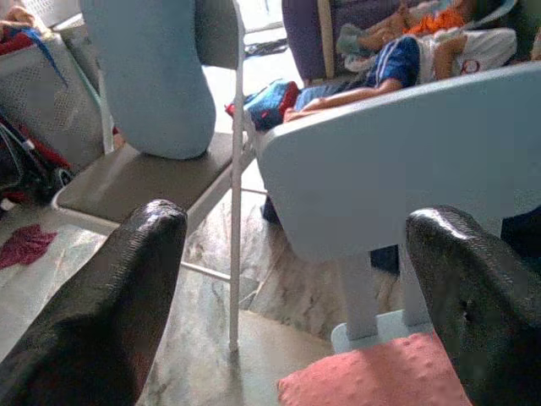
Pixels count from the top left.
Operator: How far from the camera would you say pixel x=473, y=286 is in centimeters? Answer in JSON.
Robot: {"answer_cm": 6.9}
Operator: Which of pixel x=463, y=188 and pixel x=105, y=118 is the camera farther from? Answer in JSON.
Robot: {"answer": "pixel x=105, y=118"}
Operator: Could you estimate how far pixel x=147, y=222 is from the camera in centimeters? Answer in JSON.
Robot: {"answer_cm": 8.2}
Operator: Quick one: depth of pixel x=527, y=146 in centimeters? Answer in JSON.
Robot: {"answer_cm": 38.4}
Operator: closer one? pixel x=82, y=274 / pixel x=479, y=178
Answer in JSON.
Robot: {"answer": "pixel x=82, y=274"}
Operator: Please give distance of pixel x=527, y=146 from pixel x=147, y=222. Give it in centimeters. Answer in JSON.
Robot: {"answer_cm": 44.1}
